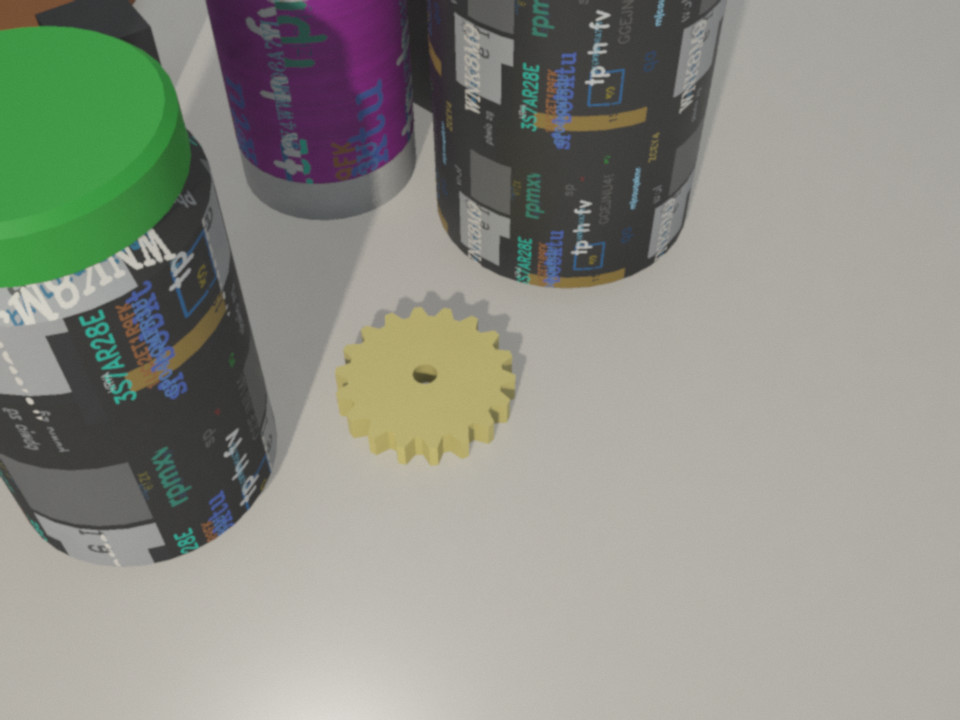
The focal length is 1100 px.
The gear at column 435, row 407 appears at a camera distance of 29 centimetres.
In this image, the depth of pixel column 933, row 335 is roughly 31 centimetres.
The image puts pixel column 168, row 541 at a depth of 26 centimetres.
